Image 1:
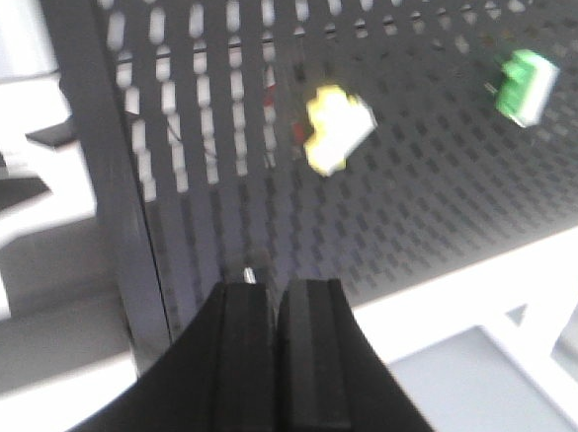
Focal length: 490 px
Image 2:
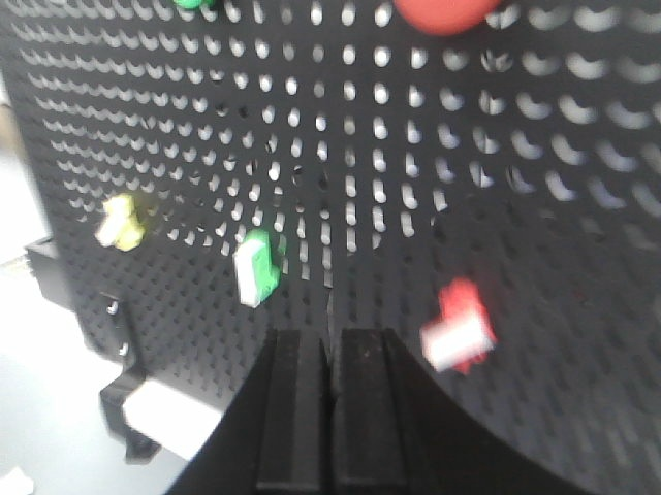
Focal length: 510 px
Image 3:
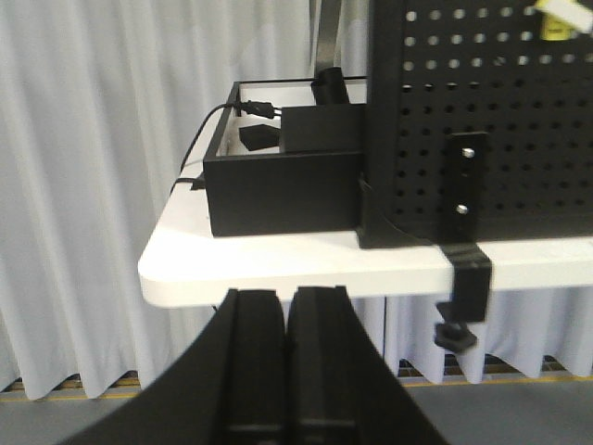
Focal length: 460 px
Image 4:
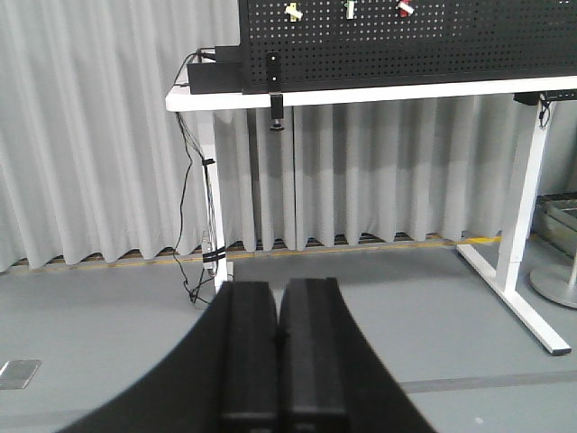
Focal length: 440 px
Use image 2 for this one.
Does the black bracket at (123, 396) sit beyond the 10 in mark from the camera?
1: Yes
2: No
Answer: 1: Yes
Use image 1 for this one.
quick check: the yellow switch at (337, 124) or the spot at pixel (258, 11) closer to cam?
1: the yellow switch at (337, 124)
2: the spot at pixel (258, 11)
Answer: 2: the spot at pixel (258, 11)
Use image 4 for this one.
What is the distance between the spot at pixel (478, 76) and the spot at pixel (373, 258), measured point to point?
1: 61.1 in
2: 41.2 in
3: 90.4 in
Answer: 2: 41.2 in
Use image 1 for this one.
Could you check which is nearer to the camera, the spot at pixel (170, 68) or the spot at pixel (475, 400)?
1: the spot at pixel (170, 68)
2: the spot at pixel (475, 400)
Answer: 1: the spot at pixel (170, 68)
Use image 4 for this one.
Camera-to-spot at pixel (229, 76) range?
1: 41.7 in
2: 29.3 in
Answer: 1: 41.7 in
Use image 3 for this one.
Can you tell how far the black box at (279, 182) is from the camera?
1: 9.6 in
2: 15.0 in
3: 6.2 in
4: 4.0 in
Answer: 2: 15.0 in
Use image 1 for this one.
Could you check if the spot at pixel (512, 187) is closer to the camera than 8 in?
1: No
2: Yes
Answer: 1: No
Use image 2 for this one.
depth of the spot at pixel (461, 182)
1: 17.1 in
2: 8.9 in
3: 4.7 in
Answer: 2: 8.9 in
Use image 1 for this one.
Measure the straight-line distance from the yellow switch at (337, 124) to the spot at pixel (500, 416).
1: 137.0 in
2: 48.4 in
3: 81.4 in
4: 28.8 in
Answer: 2: 48.4 in
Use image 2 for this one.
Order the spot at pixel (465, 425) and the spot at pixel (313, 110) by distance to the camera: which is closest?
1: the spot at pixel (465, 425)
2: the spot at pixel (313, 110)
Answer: 1: the spot at pixel (465, 425)
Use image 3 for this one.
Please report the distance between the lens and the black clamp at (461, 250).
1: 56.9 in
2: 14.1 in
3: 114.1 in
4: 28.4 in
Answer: 2: 14.1 in
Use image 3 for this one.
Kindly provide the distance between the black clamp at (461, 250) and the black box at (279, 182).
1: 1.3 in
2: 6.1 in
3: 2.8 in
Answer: 2: 6.1 in
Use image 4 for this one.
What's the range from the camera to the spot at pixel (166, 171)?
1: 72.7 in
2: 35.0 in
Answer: 1: 72.7 in
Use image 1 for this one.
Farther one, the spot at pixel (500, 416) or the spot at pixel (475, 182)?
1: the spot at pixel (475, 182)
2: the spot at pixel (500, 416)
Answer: 2: the spot at pixel (500, 416)
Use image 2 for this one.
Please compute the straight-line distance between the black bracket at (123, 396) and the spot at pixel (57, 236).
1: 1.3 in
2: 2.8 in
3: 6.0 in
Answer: 3: 6.0 in
